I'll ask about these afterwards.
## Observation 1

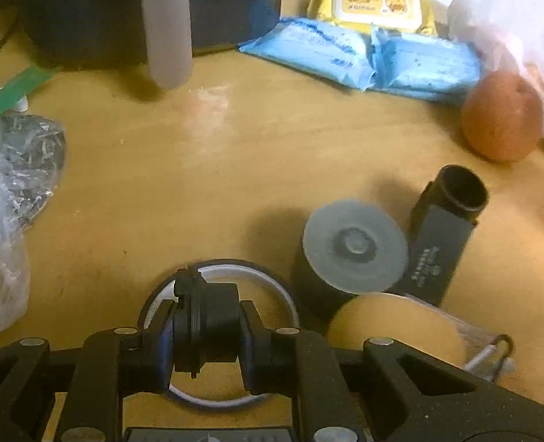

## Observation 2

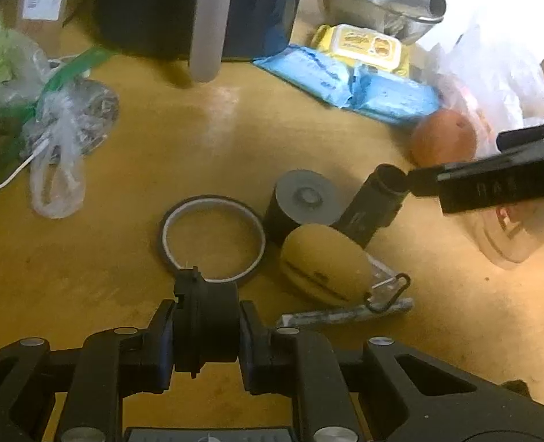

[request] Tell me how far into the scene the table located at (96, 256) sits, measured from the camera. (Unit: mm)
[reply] ~305 mm
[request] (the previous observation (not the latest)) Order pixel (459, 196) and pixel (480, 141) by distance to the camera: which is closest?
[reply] pixel (459, 196)
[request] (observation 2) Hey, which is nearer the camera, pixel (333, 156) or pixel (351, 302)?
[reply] pixel (351, 302)
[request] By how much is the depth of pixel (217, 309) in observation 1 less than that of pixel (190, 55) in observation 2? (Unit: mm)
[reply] 266 mm
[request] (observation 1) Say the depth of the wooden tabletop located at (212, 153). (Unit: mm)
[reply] ~304 mm
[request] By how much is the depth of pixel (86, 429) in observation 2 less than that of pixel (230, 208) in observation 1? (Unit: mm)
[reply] 219 mm
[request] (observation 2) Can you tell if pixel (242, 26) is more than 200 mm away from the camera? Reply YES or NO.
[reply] YES
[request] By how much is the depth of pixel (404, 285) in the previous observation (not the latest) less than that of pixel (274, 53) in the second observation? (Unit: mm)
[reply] 286 mm
